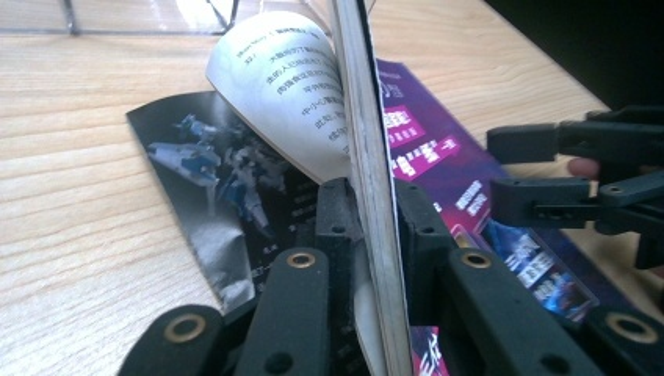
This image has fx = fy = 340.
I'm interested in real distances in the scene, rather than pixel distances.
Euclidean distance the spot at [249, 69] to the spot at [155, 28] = 11.6 cm.
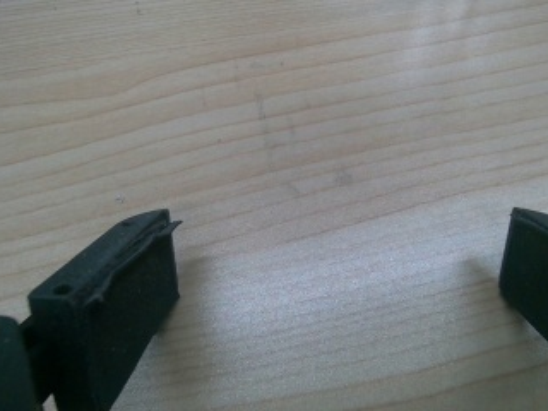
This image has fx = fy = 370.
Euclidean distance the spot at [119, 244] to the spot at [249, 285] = 4.3 cm.
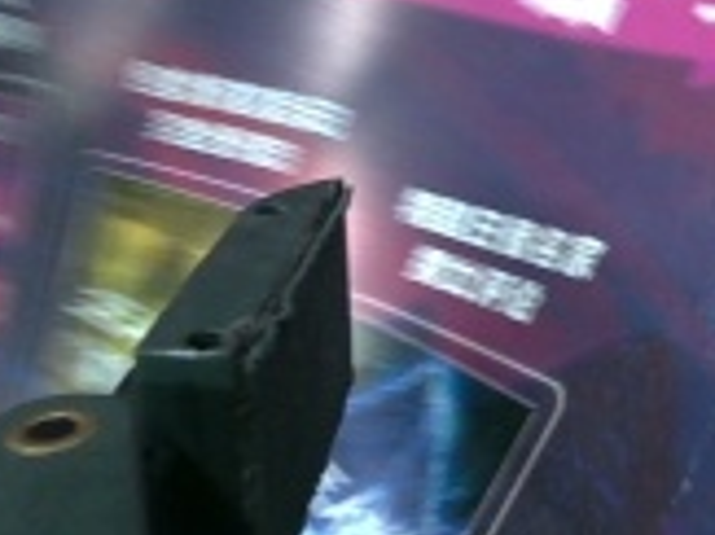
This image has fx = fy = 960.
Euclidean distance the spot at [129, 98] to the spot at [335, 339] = 8.4 cm.
